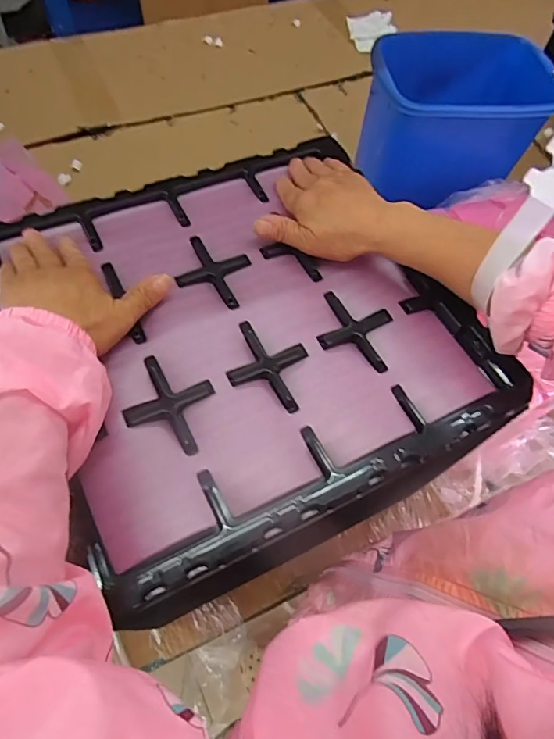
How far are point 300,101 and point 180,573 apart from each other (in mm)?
991

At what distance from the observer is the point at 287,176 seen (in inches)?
18.14

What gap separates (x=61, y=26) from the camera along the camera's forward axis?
2111 mm

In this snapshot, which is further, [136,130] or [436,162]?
[136,130]

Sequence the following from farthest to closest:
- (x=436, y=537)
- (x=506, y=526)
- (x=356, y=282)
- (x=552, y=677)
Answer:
(x=356, y=282), (x=436, y=537), (x=506, y=526), (x=552, y=677)

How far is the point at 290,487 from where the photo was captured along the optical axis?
0.305m

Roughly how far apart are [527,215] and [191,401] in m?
0.268

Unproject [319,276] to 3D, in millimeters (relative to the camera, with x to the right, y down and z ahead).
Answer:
(37, -79, 404)

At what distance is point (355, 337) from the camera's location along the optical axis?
37.1 cm

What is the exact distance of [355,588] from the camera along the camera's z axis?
0.386m

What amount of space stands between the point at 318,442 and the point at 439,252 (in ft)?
0.574

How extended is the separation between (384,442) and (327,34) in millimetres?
1120

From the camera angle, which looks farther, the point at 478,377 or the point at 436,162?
the point at 436,162

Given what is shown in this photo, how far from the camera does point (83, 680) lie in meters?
0.147

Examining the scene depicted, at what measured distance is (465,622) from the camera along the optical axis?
20.0 cm

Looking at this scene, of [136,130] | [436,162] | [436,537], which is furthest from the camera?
[136,130]

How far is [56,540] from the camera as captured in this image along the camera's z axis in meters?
0.218

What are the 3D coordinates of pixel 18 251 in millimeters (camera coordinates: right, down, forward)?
(-214, -94, 373)

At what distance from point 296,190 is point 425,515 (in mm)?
418

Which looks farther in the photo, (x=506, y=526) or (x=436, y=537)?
(x=436, y=537)

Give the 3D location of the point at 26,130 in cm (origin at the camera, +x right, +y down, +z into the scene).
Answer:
(-50.6, -47.4, 93.4)

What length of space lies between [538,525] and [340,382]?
16.7 centimetres

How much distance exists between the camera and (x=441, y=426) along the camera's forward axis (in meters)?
0.336
